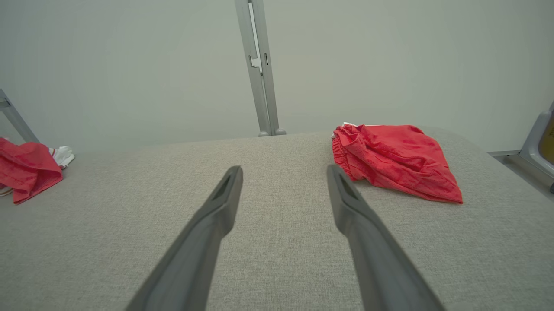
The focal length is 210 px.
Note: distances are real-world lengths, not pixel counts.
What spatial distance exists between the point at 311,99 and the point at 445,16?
0.390 meters

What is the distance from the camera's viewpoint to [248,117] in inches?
27.62

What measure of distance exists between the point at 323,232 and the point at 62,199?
0.403 meters

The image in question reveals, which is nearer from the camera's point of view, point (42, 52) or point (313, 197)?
point (313, 197)

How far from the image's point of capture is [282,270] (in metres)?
0.200

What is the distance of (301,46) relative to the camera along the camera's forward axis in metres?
0.587

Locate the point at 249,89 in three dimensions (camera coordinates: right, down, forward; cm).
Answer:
(-8.3, -19.8, 65.4)

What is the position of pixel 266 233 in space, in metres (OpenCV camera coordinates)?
(-0.011, 0.088, 0.232)

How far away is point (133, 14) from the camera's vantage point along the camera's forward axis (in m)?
0.541

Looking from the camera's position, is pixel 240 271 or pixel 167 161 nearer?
pixel 240 271

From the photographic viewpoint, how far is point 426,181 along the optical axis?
24.0cm

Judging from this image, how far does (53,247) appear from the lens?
24.4 centimetres

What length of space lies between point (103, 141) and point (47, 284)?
26.43 inches

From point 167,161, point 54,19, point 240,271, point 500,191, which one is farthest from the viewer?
point 54,19

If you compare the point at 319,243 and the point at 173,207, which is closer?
the point at 319,243

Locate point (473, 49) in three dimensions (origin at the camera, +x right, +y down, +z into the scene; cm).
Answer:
(53.7, -28.7, 55.7)

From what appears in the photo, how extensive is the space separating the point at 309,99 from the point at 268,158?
37.6 cm

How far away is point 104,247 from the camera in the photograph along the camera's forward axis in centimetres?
23.7

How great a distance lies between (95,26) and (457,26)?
3.140 ft

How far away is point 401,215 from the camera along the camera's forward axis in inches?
9.35

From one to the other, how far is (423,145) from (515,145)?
2.485 ft

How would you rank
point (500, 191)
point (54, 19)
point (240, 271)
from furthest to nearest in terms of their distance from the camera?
1. point (54, 19)
2. point (500, 191)
3. point (240, 271)

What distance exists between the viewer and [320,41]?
0.579 metres
